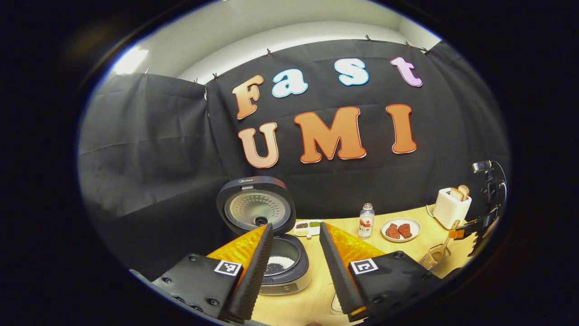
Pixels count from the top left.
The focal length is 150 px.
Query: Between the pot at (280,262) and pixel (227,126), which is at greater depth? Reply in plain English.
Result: Pixel (227,126) lies farther out.
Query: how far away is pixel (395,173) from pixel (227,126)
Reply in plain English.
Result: About 1.195 m.
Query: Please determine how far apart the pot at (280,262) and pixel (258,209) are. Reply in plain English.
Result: The distance is about 0.243 m.
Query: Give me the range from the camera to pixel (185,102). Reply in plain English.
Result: It's 0.812 m away.
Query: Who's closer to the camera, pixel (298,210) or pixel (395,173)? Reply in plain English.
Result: Pixel (395,173) is nearer.
